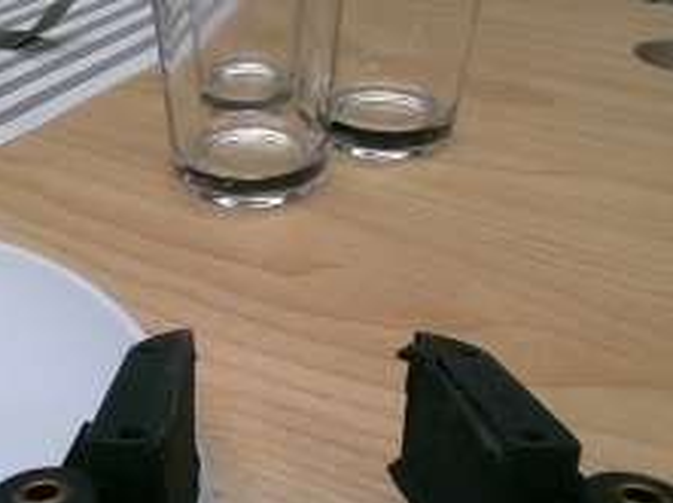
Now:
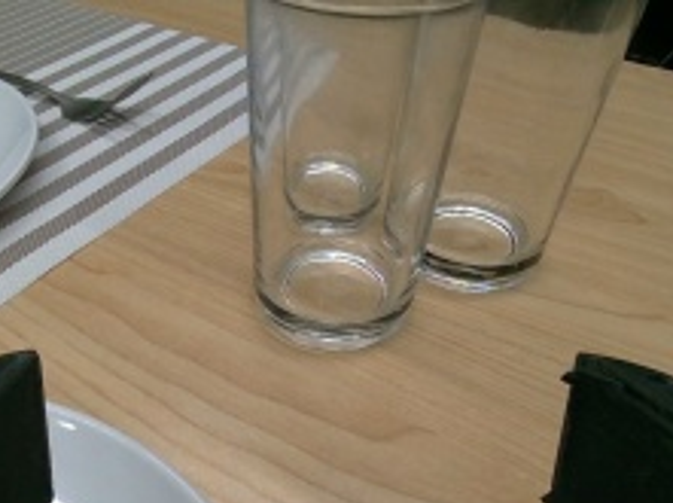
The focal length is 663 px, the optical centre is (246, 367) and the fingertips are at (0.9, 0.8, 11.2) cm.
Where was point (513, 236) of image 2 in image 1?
[425, 111]
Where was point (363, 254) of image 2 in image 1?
[278, 129]
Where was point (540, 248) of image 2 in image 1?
[449, 120]
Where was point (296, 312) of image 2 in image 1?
[211, 172]
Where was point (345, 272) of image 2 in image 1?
[261, 144]
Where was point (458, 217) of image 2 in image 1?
[374, 101]
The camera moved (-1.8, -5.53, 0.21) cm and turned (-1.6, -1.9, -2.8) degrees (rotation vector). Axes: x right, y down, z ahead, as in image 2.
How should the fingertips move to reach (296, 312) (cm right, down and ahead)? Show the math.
Same point in image 1: (211, 172)
Lens distortion: small
Corrected for the turn = (211, 172) rotated by (1.6, 1.9, 2.8) degrees = (243, 151)
Disparity in y = 151 - 312 = -161 px
Pixels from centre = 151 - 367 = -216 px
Depth = (focal length * move down - pixels from centre * move ahead) / disparity = (663 * (-5.53) - (-216) * 0.21) / (-161) = (-3666.39 - (-45.36)) / (-161) = -3621.03 / (-161) = 22.5 cm
Right of the camera = (x - centre x) * depth / focal length = (296 - 246) * 22.5 / 663 = 1.7 cm
Down from the camera = (y - centre y) * depth / focal length = (312 - 367) * 22.5 / 663 = -1.9 cm
Offset = (right, down, depth) - fingertips = (1.7, -1.9, 22.5) - (0.9, 0.8, 11.2) = (0.8, -2.7, 11.3) cm
Between the fingers? no
